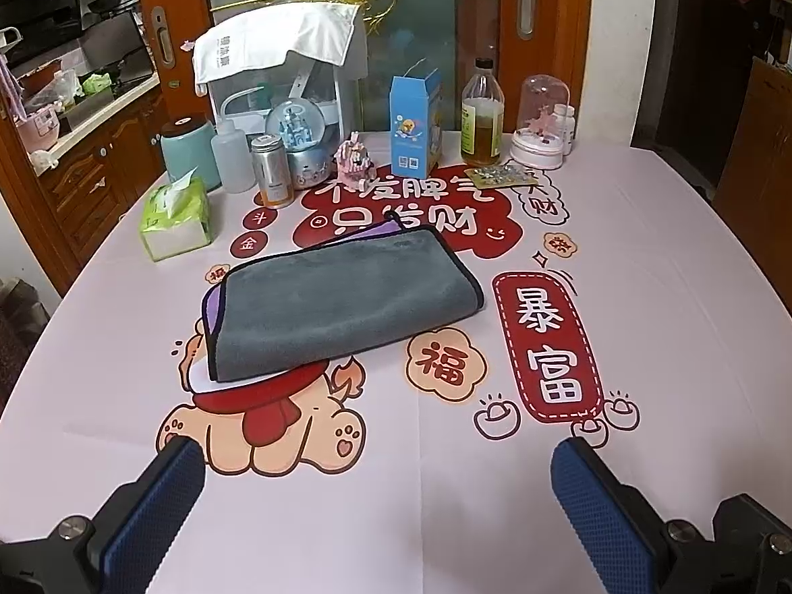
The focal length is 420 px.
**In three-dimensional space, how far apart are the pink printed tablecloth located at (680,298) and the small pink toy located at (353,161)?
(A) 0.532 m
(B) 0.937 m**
A

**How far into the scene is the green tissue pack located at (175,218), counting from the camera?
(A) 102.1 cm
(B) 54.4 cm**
B

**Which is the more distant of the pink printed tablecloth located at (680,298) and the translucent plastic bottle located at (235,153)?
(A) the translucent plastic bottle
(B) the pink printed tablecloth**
A

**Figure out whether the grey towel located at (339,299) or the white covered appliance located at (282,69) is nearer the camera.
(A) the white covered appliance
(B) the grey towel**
B

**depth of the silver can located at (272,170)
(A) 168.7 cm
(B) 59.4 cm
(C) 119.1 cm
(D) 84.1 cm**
B

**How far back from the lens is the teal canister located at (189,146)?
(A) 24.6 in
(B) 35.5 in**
A

